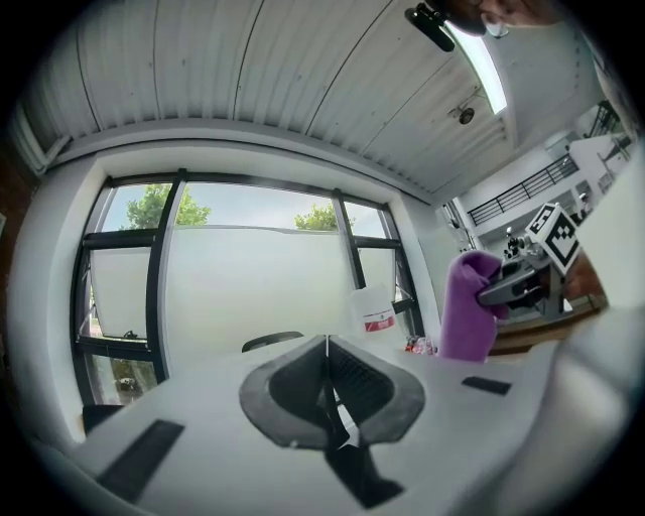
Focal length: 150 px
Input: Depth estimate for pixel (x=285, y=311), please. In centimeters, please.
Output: 115.9 centimeters from the camera.
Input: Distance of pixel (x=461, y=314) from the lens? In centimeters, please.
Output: Roughly 19.3 centimeters from the viewpoint.
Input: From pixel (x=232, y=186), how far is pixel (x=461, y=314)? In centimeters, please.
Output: roughly 177.1 centimeters
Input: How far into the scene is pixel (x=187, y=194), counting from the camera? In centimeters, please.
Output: 107.4 centimeters.
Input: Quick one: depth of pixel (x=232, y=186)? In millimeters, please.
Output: Somewhere near 1294 millimeters.
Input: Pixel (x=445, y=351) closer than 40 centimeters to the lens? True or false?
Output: true
